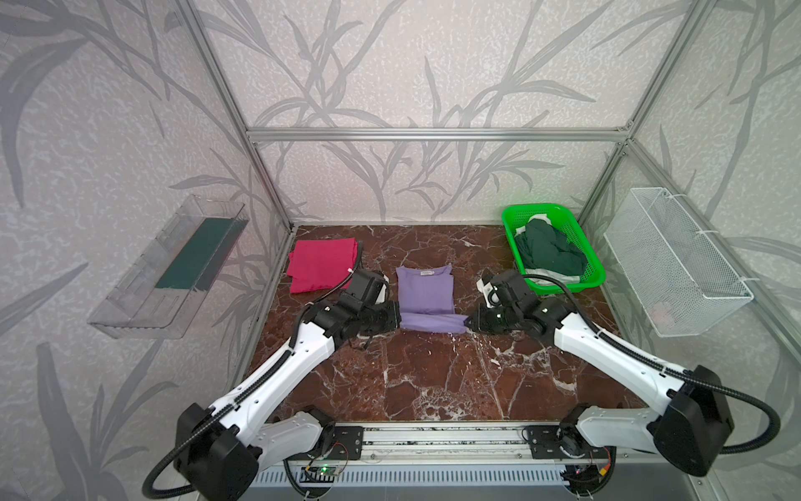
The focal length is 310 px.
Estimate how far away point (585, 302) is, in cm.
101.5
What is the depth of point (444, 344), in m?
0.918
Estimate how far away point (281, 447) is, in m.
0.537
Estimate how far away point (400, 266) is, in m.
1.103
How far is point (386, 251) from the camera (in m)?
1.160
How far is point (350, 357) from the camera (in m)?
0.896
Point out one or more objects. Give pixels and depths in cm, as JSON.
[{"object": "dark green t-shirt", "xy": [541, 242], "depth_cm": 102.4}, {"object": "green plastic basket", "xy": [595, 277], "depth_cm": 100.2}]
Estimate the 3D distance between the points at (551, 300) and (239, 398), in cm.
54.0
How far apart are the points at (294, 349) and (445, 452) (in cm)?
49.1
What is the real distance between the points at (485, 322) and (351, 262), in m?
0.565
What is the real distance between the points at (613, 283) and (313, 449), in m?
1.054
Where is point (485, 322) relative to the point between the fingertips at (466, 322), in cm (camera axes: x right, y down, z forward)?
3.2, -2.3, -9.6
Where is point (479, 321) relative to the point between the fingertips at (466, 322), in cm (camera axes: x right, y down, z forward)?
1.4, -2.7, -10.5
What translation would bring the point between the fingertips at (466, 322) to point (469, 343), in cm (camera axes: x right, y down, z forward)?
2.8, 9.0, 11.8
